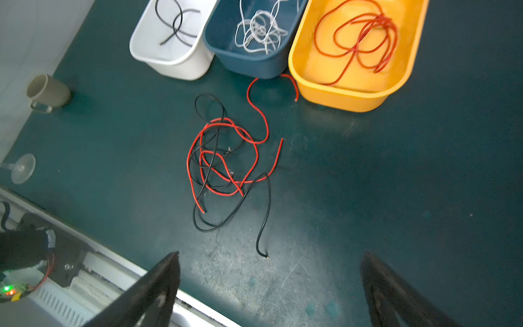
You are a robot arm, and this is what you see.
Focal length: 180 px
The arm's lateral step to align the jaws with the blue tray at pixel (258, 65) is 15mm left.
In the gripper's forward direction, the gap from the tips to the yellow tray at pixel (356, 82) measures 267mm.
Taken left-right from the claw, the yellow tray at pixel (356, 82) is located 150mm right.
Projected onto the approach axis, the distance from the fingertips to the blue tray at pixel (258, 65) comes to 273mm.
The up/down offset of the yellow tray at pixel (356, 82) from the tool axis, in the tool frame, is 54mm up.
